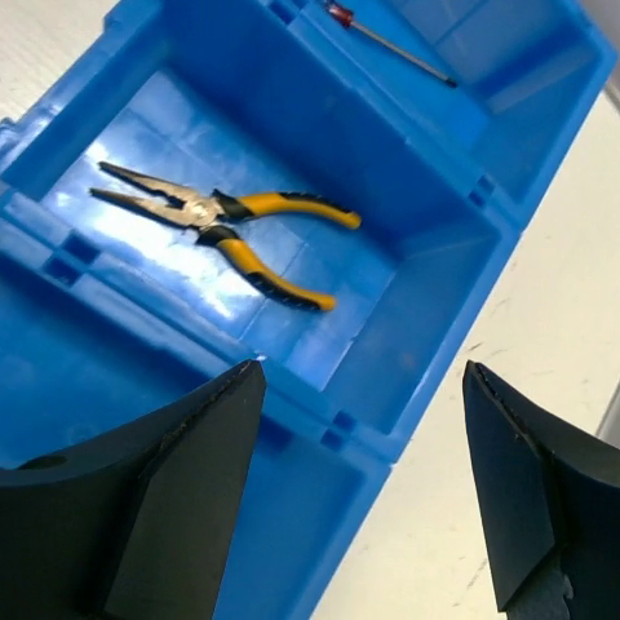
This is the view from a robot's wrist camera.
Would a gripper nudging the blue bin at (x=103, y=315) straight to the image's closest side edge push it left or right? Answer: left
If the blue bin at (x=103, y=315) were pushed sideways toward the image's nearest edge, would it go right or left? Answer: left
